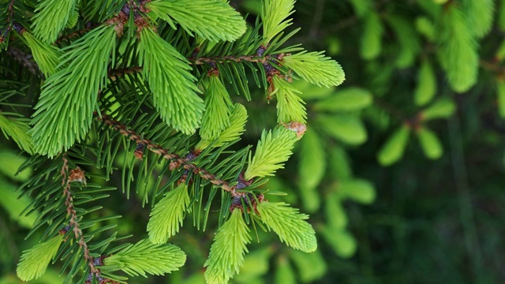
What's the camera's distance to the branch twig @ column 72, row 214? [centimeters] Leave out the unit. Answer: 34.3
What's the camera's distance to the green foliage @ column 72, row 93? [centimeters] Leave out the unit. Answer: 31.0
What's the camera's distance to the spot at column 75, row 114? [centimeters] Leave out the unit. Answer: 30.9
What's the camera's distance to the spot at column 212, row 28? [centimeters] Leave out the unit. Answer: 30.4
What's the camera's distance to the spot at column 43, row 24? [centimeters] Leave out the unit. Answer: 31.4
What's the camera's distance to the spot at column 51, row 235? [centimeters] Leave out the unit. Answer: 34.7
